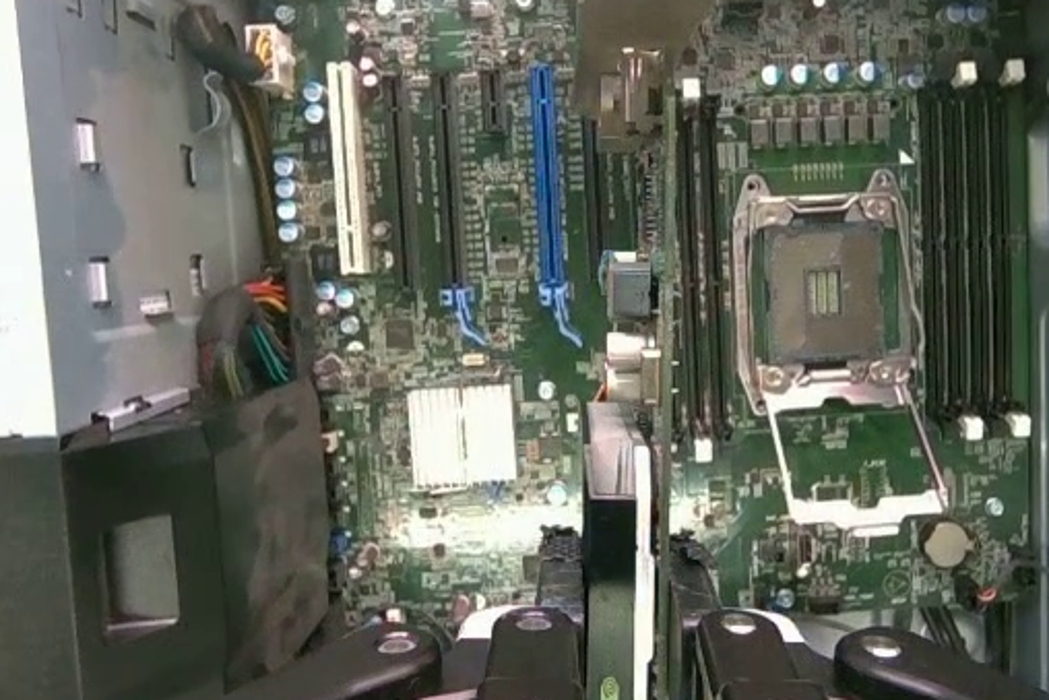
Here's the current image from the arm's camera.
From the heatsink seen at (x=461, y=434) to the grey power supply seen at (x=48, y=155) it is 19.0 centimetres.
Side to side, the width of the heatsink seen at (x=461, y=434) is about 4.4 centimetres.
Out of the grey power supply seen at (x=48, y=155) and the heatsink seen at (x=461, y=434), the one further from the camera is the heatsink.
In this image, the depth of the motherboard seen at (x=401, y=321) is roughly 34.7 centimetres.
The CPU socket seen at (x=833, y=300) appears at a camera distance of 34.9 centimetres.
